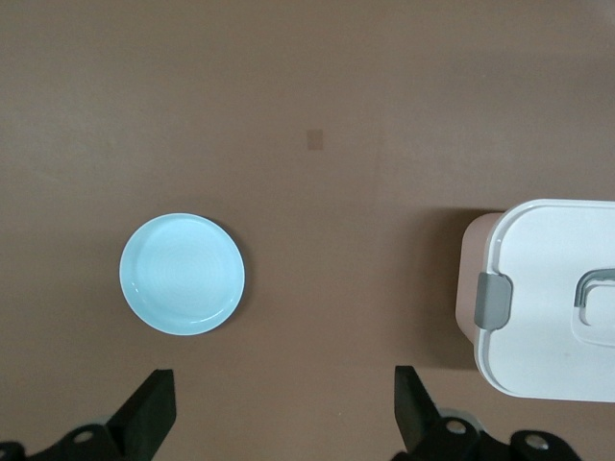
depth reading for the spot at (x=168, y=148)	54.8 centimeters
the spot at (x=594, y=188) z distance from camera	56.0 centimeters
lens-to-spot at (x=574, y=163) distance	55.6 centimeters
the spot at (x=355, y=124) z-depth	54.7 centimeters
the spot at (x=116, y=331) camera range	57.8 centimeters
